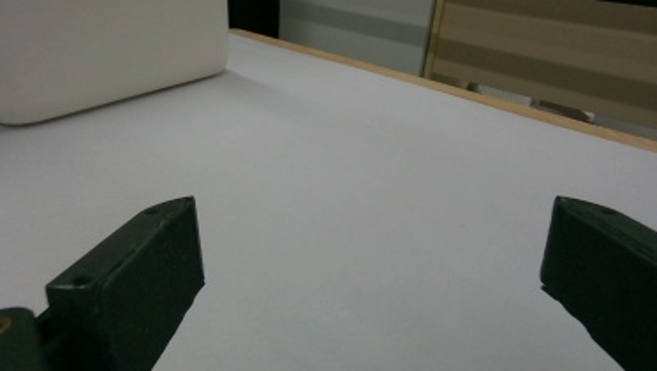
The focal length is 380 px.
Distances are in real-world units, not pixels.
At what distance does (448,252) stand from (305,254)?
82mm

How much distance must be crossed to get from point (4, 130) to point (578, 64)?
143.4cm

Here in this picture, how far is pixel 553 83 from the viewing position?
1.276 meters

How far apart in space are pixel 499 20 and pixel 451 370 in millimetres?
1411

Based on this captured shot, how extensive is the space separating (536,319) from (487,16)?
4.526 feet

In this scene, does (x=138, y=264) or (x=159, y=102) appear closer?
(x=138, y=264)

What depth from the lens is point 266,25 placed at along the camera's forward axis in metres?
1.517

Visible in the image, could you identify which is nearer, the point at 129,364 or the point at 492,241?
the point at 129,364

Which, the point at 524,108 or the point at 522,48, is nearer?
the point at 524,108

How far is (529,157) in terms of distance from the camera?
0.321 metres

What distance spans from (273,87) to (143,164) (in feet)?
0.630

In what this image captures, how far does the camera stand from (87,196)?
0.246 m

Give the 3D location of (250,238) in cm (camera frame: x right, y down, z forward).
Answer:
(-4.4, 3.0, 22.1)

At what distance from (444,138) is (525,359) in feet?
0.717

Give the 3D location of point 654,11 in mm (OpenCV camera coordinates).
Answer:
(912, -488, 1045)

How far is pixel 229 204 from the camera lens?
24.7cm

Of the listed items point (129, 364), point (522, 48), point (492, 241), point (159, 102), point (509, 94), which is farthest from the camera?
point (509, 94)

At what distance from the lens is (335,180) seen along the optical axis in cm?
27.7

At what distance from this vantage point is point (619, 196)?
0.276m

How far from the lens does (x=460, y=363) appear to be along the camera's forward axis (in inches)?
6.34

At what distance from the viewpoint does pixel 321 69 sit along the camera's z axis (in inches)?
19.48

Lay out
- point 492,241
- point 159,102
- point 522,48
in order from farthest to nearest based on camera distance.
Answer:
point 522,48, point 159,102, point 492,241

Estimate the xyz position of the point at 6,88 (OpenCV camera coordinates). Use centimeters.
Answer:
(-24.4, -7.4, 29.5)
